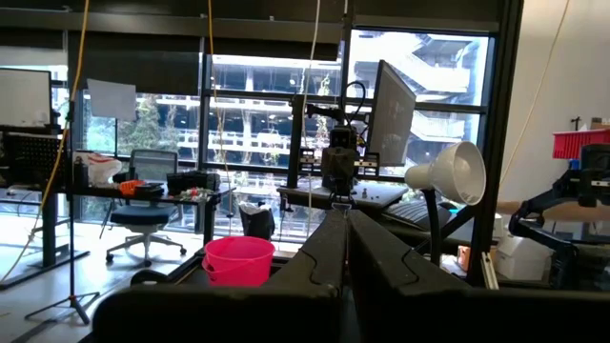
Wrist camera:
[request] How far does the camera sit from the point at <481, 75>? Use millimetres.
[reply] 3289 millimetres.
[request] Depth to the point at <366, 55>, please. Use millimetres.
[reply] Around 3342 millimetres.
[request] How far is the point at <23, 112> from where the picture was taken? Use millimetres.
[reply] Its depth is about 3027 millimetres.
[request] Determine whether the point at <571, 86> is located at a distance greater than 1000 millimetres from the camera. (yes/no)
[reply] Yes.
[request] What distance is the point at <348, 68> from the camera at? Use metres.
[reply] 3.351 metres, roughly.
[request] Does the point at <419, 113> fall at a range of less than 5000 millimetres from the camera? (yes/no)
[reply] Yes.
